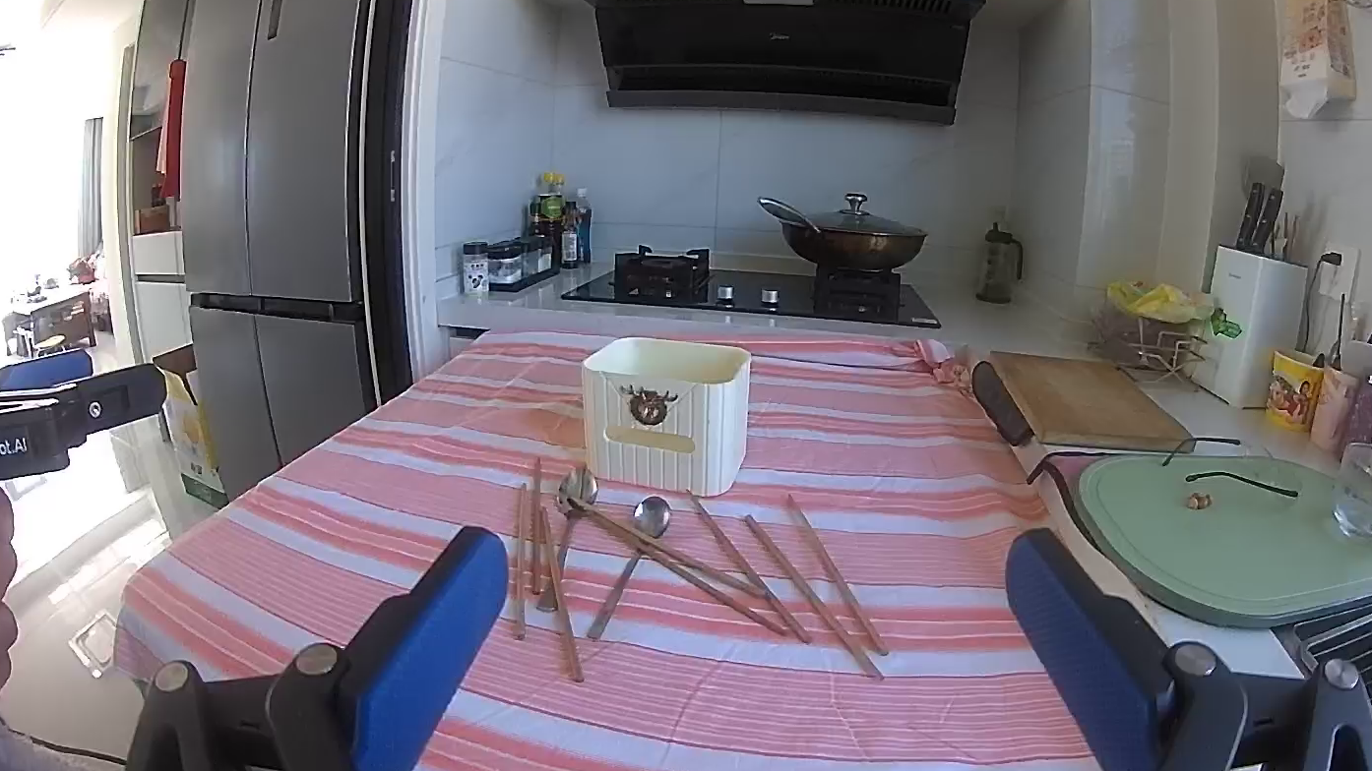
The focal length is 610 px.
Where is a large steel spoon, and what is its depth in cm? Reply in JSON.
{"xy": [653, 515], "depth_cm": 54.6}
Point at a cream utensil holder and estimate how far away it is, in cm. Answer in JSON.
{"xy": [663, 405], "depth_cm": 59.1}
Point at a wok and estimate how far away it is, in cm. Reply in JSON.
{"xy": [839, 241], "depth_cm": 119.0}
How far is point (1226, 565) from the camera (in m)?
0.36
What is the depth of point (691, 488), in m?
0.61
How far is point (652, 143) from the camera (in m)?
1.57
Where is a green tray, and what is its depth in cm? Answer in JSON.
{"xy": [1254, 561], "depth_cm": 35.5}
